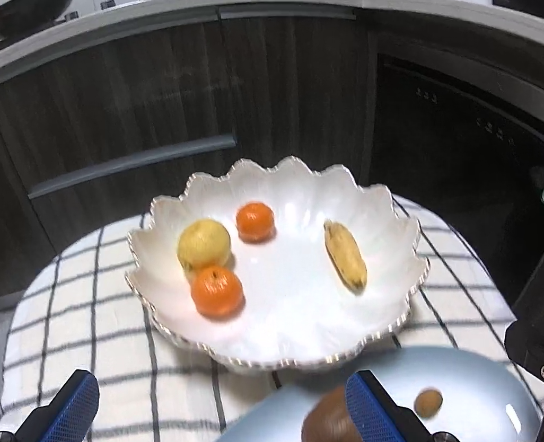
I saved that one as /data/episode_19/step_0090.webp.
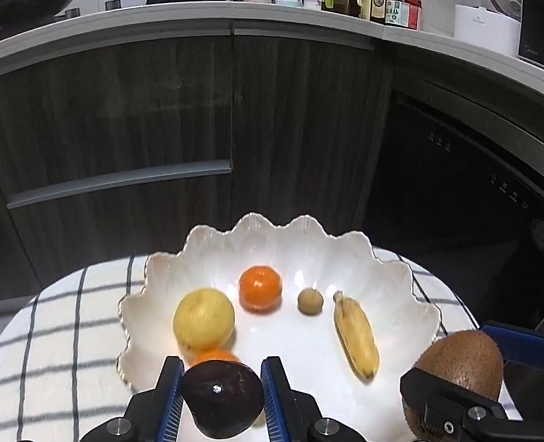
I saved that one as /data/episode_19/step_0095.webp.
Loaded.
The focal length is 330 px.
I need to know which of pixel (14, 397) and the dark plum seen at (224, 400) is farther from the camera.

pixel (14, 397)

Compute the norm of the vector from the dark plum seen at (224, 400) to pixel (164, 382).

0.02 m

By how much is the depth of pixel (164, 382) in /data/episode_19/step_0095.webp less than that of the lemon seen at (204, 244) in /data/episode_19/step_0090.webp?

0.22 m

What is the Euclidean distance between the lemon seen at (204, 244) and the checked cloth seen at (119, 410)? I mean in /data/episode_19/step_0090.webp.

0.17 m

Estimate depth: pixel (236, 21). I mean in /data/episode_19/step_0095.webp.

0.61 m

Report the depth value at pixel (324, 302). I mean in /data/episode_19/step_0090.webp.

0.31 m

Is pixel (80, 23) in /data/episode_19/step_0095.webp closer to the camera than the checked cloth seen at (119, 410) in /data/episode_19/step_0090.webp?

no

